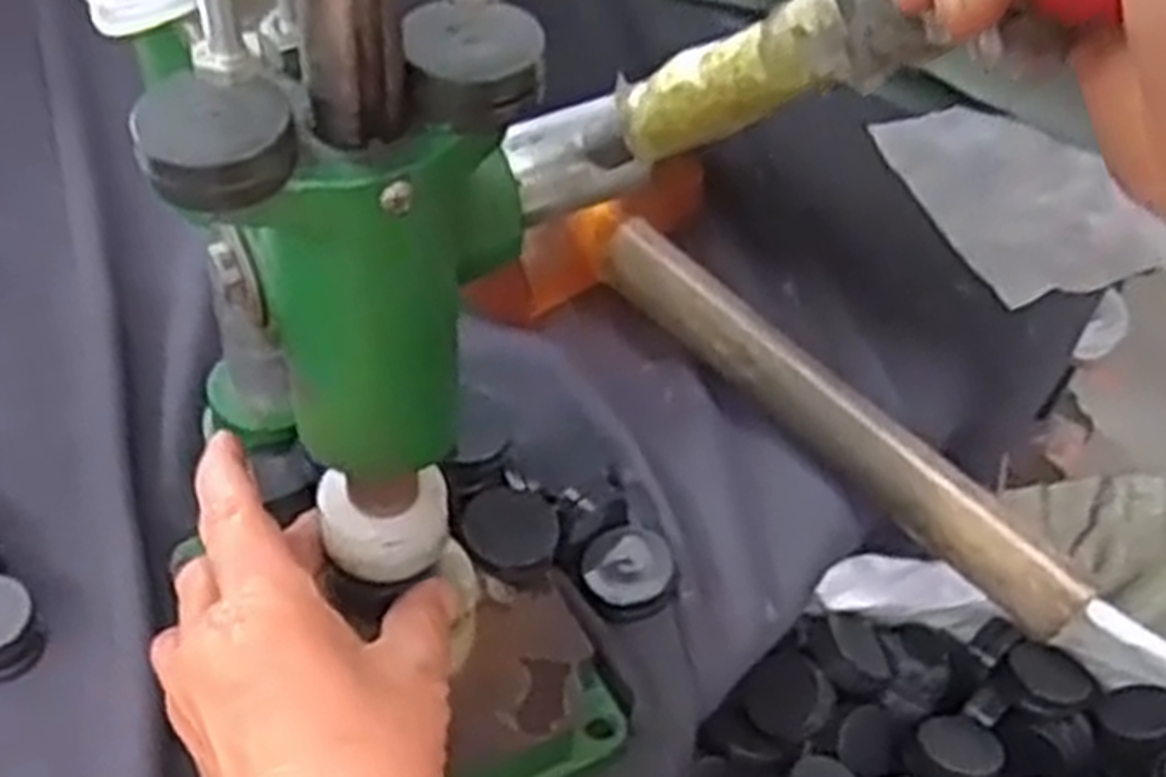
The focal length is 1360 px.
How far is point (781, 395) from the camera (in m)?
0.519
